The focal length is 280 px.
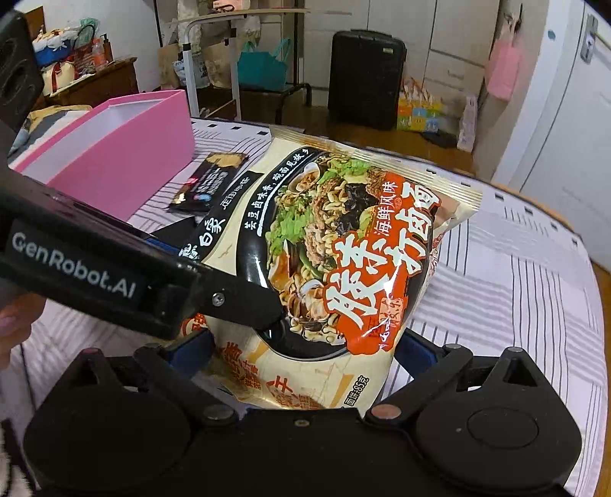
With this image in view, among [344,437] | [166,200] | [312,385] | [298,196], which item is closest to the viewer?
[344,437]

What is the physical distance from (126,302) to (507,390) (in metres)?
0.099

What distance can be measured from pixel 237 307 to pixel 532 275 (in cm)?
31.7

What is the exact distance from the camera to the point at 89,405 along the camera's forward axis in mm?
47

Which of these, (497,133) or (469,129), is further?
(469,129)

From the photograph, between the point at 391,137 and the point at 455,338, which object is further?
the point at 391,137

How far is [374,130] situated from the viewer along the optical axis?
4.528 feet

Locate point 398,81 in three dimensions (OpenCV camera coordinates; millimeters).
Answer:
(482, -913, 1143)

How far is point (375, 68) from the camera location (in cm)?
110.9

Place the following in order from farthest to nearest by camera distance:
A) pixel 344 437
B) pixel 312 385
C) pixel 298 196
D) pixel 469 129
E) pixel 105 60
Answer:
pixel 469 129
pixel 105 60
pixel 298 196
pixel 312 385
pixel 344 437

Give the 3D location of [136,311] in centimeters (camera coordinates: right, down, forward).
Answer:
(-4.2, 1.2, 6.4)

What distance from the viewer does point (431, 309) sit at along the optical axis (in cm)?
22.4

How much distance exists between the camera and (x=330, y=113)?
4.588ft

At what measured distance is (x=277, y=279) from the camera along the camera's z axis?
131 mm

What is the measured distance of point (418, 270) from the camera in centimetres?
12.3

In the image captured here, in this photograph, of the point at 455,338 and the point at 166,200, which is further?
the point at 166,200

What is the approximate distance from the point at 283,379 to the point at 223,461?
78 mm

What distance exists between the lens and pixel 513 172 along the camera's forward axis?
888 mm

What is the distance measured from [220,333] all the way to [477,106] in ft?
5.437

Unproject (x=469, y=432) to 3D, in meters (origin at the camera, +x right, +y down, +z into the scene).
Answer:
(0.034, 0.034, 0.043)

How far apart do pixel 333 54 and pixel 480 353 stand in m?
1.445

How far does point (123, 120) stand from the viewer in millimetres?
385

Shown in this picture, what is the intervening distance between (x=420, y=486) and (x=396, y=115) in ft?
5.358
